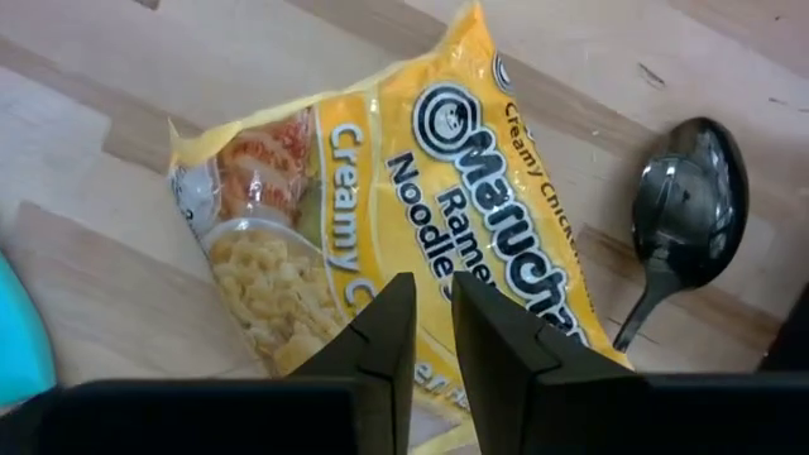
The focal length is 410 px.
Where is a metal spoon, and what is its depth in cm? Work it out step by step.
Location: (689, 207)
Opposite edges: (632, 230), (737, 245)
Apparent size = √((737 - 632)² + (245 - 230)²) = 106 px
Real size ≈ 4.0 cm
Depth = focal length × real size / apparent size = 410 × 4.0 / 106 = 15.5 cm
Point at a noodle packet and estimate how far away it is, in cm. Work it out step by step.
Location: (374, 181)
Opposite edges: (233, 314), (551, 183)
Apparent size = √((551 - 233)² + (314 - 183)²) = 344 px
Real size ≈ 11.2 cm
Depth = focal length × real size / apparent size = 410 × 11.2 / 344 = 13.3 cm
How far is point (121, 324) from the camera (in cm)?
16.7
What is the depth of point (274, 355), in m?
0.133
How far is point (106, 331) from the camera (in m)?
0.168
